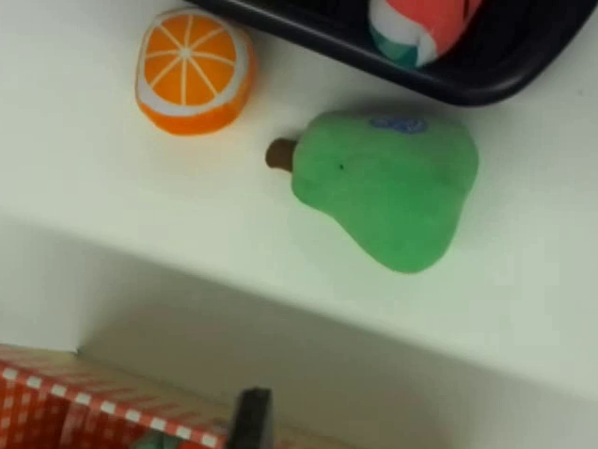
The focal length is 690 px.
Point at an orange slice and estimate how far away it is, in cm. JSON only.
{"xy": [193, 68], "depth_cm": 30.1}
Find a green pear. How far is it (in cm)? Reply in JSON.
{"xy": [393, 182], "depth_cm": 27.9}
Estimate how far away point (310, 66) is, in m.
0.331
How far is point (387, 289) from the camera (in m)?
0.346
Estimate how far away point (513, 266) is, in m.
0.334
